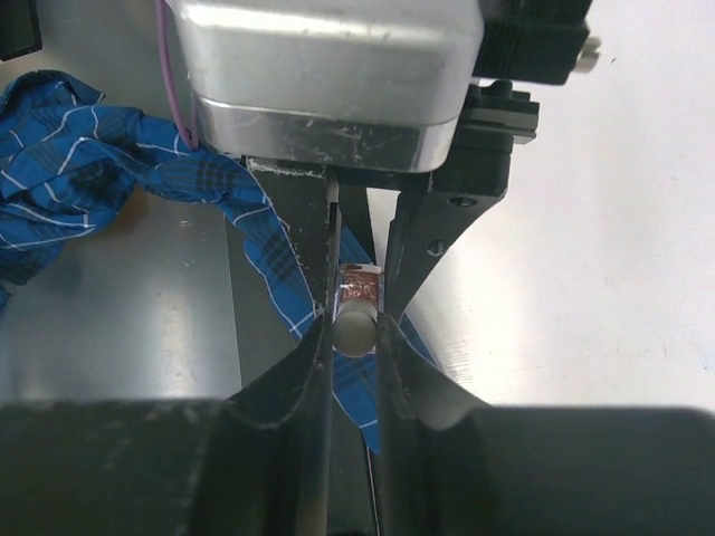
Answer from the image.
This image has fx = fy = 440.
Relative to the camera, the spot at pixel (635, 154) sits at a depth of 43 centimetres.
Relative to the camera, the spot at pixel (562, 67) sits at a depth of 6 centimetres.
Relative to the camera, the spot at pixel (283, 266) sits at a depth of 43 centimetres.
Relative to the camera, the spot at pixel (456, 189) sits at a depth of 12 centimetres.
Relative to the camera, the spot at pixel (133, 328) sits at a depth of 51 centimetres.
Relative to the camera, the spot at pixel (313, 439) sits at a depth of 8 centimetres.
